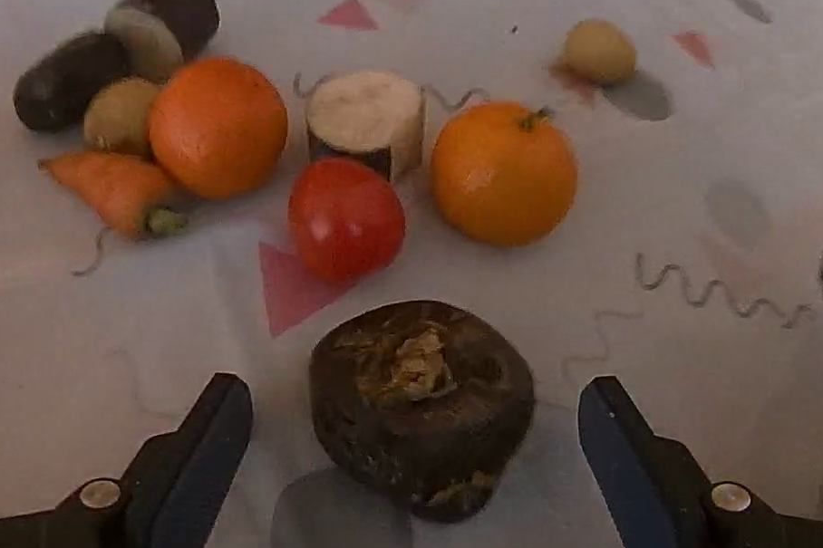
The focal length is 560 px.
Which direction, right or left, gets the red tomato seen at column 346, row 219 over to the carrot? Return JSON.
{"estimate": "left"}

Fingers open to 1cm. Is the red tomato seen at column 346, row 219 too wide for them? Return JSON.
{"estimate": true}

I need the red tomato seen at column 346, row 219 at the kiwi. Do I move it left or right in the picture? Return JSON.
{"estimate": "left"}

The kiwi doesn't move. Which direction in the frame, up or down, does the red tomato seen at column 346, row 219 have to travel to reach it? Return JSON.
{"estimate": "up"}

